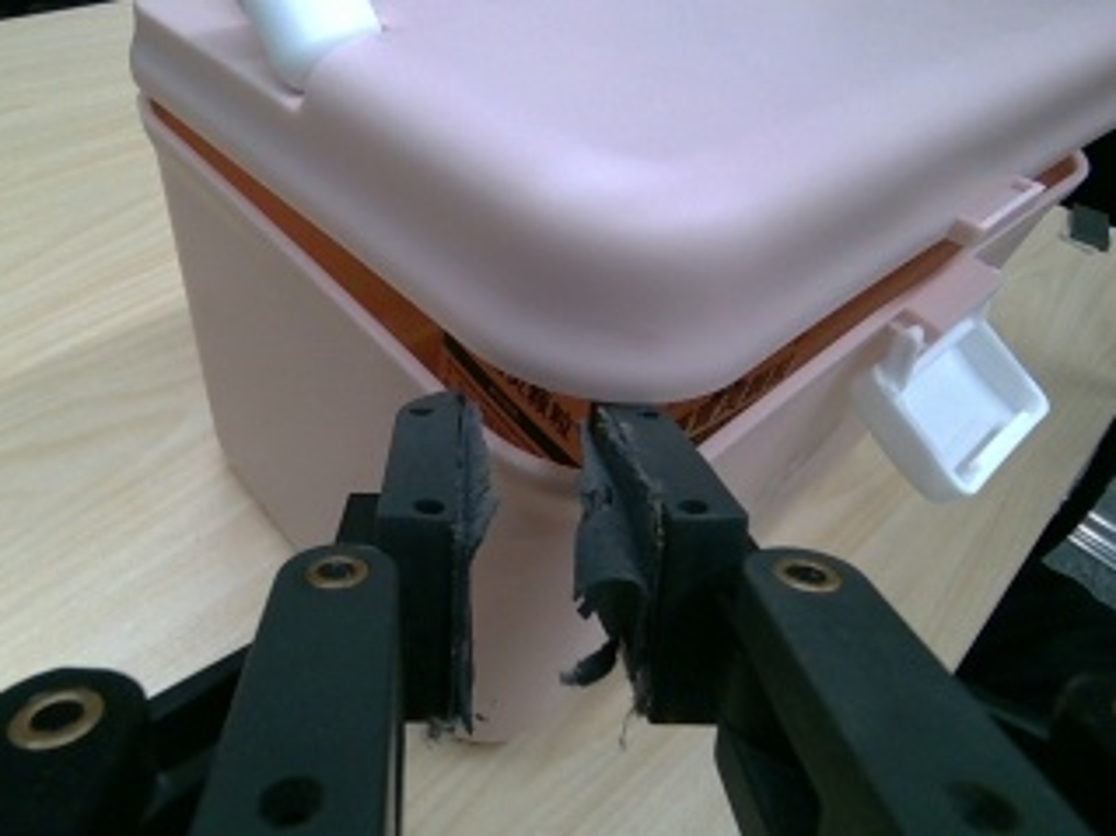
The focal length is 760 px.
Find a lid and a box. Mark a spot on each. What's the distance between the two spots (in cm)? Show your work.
Lid: pixel (627, 180), depth ≈ 9.1 cm
Box: pixel (551, 204), depth ≈ 9.0 cm
Gap in the image plane ≈ 1.0 cm
Depth gap = 9.1 - 9.0 = 0.1 cm
Distance = √(gap in the image plane² + depth gap²) = √(1.0² + 0.1²) = 1.0 cm
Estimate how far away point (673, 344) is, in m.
0.10
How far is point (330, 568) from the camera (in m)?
0.07
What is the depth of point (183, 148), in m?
0.16
